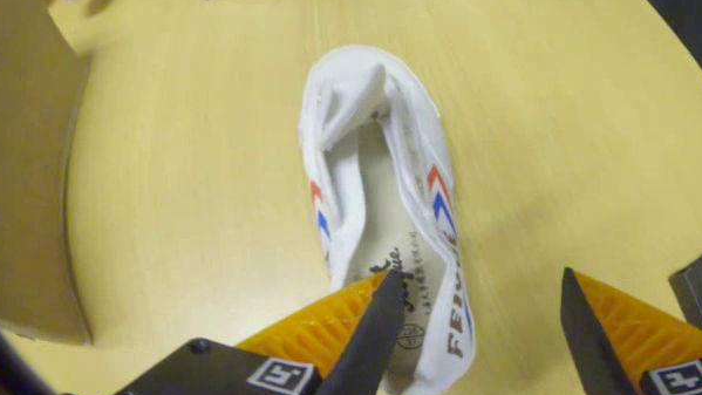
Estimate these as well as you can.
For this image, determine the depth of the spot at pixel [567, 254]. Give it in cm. 24.1 centimetres.
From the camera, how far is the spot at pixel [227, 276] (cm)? 24.5 centimetres.
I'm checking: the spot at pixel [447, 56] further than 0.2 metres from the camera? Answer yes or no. Yes.
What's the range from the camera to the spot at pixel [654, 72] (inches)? 11.8 inches.
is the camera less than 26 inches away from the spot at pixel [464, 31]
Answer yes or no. Yes.
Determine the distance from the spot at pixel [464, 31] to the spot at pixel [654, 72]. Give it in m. 0.227 metres.
